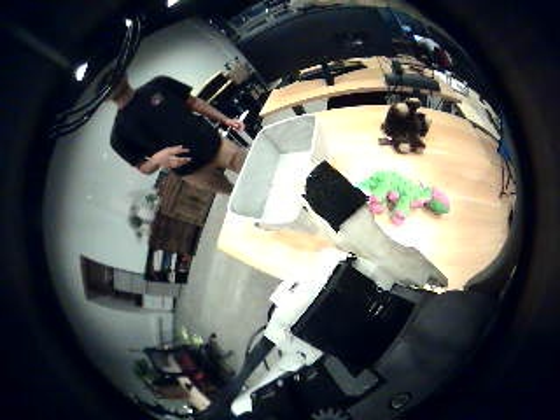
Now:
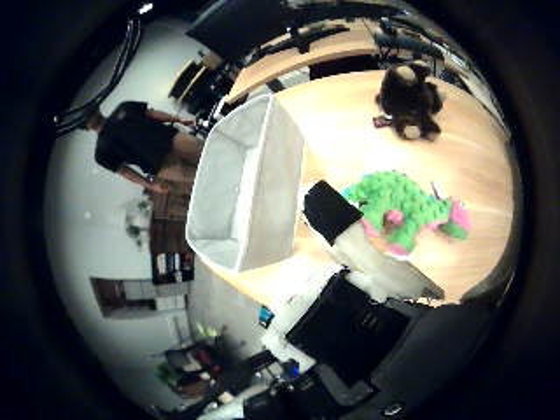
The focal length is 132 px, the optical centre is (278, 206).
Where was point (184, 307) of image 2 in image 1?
[171, 309]
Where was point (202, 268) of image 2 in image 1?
[198, 272]
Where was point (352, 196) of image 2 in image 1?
[365, 185]
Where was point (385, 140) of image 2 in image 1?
[386, 153]
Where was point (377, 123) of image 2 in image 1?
[380, 142]
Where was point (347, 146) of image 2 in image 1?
[359, 156]
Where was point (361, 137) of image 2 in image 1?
[368, 151]
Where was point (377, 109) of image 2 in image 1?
[380, 133]
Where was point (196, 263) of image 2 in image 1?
[193, 266]
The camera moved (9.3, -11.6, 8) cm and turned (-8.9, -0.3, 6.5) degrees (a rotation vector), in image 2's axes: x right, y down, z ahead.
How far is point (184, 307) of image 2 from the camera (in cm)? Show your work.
In image 1: (171, 309)
Lens distortion: too large to triangulate
Depth ≈ 216.1 cm
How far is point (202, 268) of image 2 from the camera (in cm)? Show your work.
In image 1: (198, 272)
Lens distortion: too large to triangulate
Depth ≈ 200.0 cm
